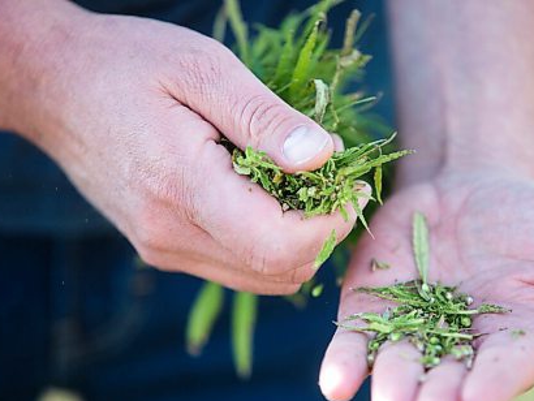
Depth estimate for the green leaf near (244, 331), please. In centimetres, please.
64.8 centimetres
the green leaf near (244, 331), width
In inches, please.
0.4 inches
